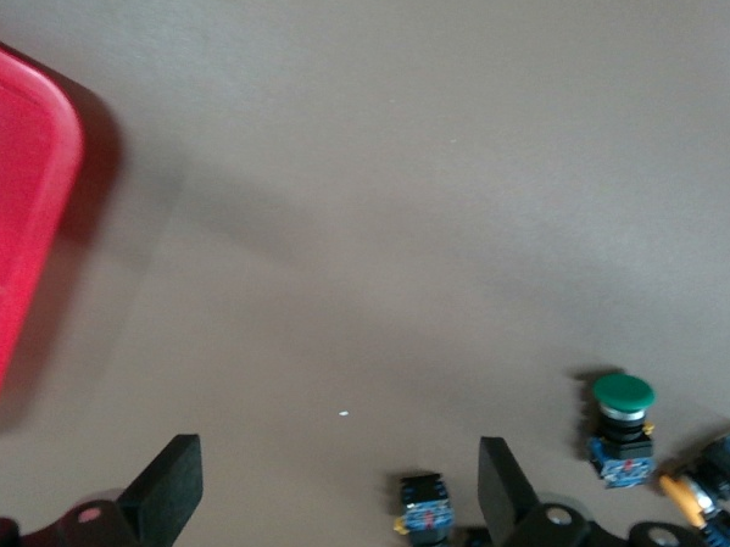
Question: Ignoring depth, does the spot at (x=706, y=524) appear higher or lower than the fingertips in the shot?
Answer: lower

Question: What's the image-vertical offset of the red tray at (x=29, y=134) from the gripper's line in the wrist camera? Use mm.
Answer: up: 143 mm

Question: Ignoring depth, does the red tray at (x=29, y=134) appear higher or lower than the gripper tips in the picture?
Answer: higher

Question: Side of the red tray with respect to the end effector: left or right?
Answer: left

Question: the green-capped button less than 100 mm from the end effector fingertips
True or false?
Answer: false

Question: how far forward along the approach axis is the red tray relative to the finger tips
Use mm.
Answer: 130 mm

